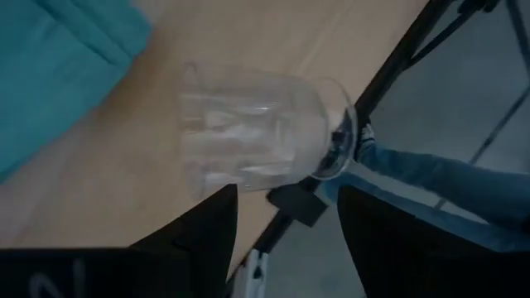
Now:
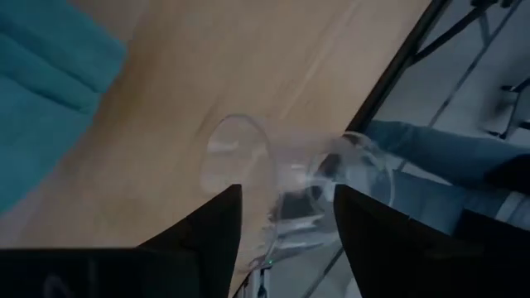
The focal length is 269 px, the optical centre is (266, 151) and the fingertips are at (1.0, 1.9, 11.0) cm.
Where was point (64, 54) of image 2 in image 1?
[108, 22]
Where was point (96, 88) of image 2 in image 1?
[128, 53]
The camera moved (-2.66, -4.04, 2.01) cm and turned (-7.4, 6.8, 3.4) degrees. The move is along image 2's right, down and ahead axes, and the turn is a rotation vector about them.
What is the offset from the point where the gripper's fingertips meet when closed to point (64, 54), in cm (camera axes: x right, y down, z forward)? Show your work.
Match in image 1: (108, 22)
Lens distortion: small
With the camera's turn undone = (108, 22) rotated by (7.4, -6.8, -3.4) degrees = (37, -25)
Parallax in y = -25 - 54 = -79 px
Pixels from centre = -25 - 151 = -176 px
Depth = (focal length * move down - pixels from centre * move ahead) / parallax = (269 * (-4.04) - (-176) * 2.01) / (-79) = (-1086.76 - (-353.76)) / (-79) = -733 / (-79) = 9.3 cm
Right of the camera = (x - centre x) * depth / focal length = (64 - 266) * 9.3 / 269 = -7.0 cm
Down from the camera = (y - centre y) * depth / focal length = (54 - 151) * 9.3 / 269 = -3.4 cm
From the fingertips = (right, down, depth) - fingertips = (-7.0, -3.4, 9.3) - (1.0, 1.9, 11.0) = (-8.0, -5.3, -1.7) cm
Would closing now pinch that exact spot? no
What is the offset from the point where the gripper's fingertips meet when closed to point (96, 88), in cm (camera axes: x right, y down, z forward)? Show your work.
Match in image 1: (128, 53)
Lens distortion: small
With the camera's turn undone = (128, 53) rotated by (7.4, -6.8, -3.4) degrees = (67, 13)
Parallax in y = 13 - 88 = -75 px
Pixels from centre = 13 - 151 = -138 px
Depth = (focal length * move down - pixels from centre * move ahead) / parallax = (269 * (-4.04) - (-138) * 2.01) / (-75) = (-1086.76 - (-277.38)) / (-75) = -809.38 / (-75) = 10.8 cm
Right of the camera = (x - centre x) * depth / focal length = (96 - 266) * 10.8 / 269 = -6.8 cm
Down from the camera = (y - centre y) * depth / focal length = (88 - 151) * 10.8 / 269 = -2.5 cm
From the fingertips = (right, down, depth) - fingertips = (-6.8, -2.5, 10.8) - (1.0, 1.9, 11.0) = (-7.8, -4.4, -0.2) cm
Would closing now pinch that exact spot? no
